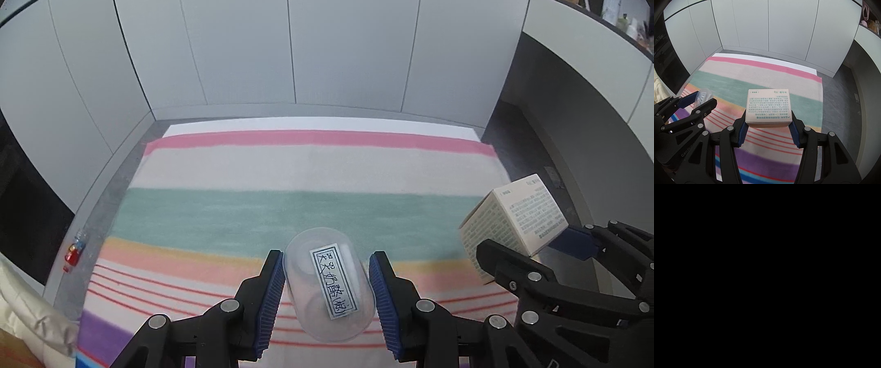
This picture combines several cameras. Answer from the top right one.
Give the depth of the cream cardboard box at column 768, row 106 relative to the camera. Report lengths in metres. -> About 0.097 m
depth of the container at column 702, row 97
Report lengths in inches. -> About 5.0 in
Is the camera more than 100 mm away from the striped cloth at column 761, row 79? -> Yes
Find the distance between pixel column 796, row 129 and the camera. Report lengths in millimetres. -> About 76 mm
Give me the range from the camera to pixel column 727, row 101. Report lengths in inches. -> About 9.7 in
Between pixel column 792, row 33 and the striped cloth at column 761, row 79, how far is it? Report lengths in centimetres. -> About 75.7 cm
